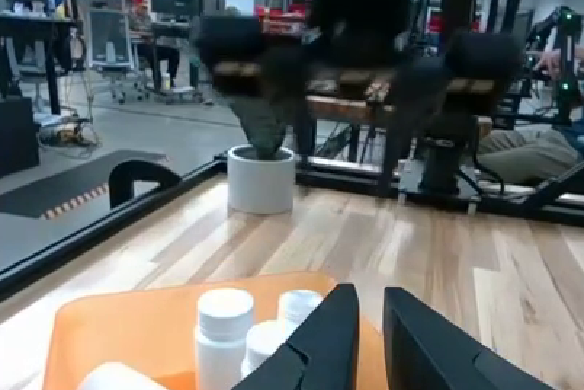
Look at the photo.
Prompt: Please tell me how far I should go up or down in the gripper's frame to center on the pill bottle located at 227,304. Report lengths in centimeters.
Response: down 8.3 centimeters

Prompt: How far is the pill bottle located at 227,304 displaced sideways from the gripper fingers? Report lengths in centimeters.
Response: left 7.3 centimeters

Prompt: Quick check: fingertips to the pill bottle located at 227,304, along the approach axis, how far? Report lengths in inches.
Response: about 6.1 inches

